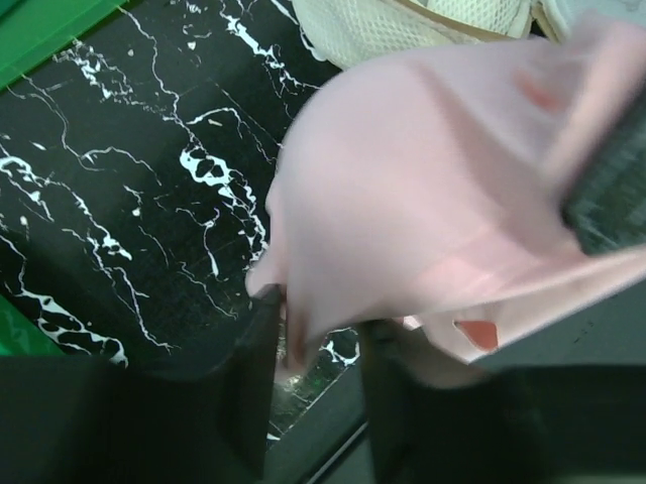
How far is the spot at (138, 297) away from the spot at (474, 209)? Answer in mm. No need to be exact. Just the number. 271
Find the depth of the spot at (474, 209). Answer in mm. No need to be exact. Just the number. 94
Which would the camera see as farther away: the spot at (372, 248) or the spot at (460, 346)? spot at (460, 346)
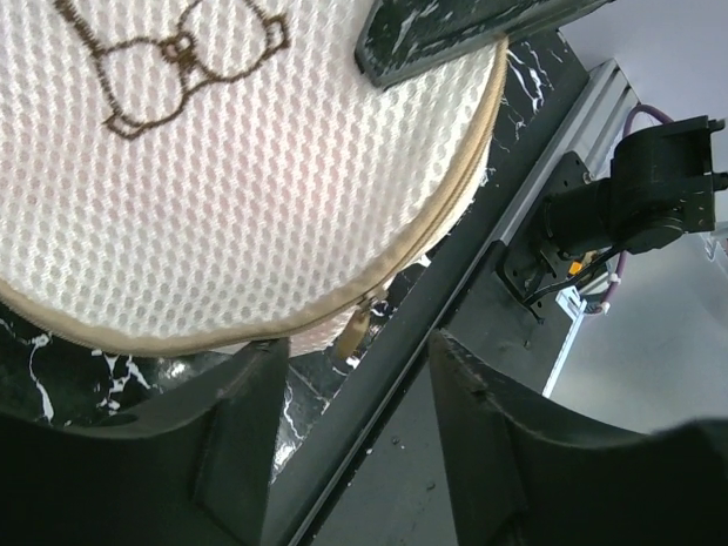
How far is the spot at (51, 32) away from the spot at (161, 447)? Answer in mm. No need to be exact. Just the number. 110
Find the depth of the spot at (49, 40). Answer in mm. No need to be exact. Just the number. 111
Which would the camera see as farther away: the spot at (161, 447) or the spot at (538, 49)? spot at (538, 49)
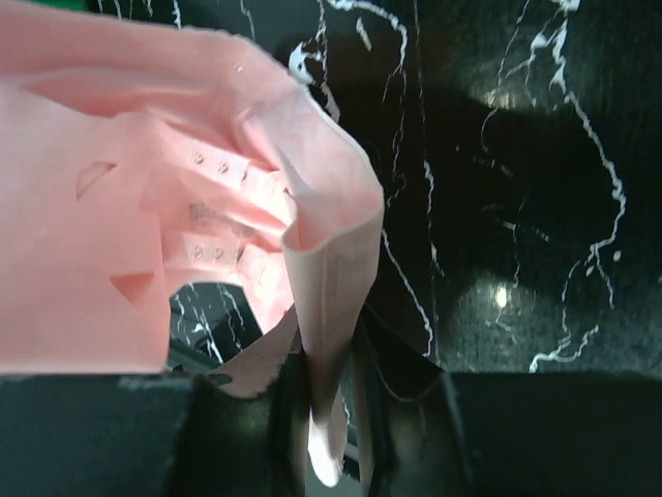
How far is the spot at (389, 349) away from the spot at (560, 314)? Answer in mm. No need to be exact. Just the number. 76
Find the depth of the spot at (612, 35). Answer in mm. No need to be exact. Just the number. 102
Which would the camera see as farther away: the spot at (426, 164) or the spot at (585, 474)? spot at (426, 164)
